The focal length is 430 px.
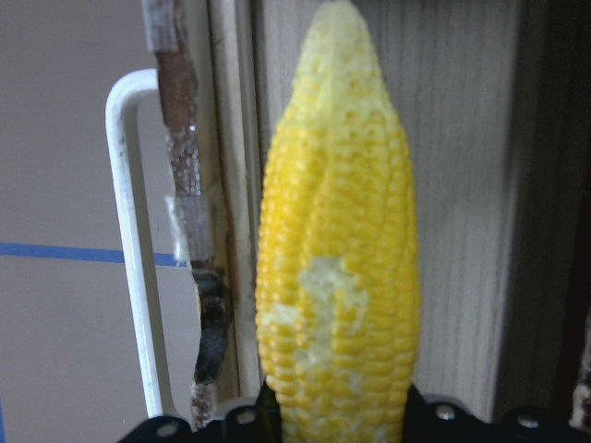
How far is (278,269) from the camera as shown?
0.116 m

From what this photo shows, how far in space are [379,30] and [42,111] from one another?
0.265 m

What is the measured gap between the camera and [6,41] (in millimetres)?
300

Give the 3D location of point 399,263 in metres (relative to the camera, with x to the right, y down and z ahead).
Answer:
(0.027, 0.012, 0.117)

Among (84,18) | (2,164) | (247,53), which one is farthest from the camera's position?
(2,164)

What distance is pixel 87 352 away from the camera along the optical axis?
1.165 feet

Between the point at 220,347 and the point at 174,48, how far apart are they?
10.7cm

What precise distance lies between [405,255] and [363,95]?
1.75 inches

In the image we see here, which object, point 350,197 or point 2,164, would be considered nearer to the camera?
point 350,197

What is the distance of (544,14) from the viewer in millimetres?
154

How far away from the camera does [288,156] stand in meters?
0.115

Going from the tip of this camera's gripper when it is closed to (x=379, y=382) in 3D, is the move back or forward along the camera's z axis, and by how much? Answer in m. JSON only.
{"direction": "back", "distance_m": 0.044}

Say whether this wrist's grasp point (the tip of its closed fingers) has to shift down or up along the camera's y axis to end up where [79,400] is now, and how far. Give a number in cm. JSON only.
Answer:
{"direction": "down", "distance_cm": 9.6}

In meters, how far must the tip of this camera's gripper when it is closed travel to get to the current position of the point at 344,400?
0.045

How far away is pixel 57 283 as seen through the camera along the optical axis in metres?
0.341

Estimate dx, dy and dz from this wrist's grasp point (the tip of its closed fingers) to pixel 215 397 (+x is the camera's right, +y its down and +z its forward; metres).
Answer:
(-0.036, -0.007, -0.036)

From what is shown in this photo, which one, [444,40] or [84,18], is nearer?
[444,40]

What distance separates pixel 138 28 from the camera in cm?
29.6

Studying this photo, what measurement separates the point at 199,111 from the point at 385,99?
6.0cm

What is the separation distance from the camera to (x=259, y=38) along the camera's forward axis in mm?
160

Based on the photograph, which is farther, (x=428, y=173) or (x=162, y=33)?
(x=428, y=173)

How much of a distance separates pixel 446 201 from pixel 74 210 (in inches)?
10.97

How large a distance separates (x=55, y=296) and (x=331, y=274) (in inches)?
12.31

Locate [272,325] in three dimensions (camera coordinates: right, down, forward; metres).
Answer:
(-0.007, 0.029, 0.117)

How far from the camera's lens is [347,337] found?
0.373 ft

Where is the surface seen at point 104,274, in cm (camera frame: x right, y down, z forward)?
(-15.5, 4.3, 33.9)

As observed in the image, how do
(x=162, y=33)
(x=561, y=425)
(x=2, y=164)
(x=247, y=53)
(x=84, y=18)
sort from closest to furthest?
(x=561, y=425), (x=162, y=33), (x=247, y=53), (x=84, y=18), (x=2, y=164)
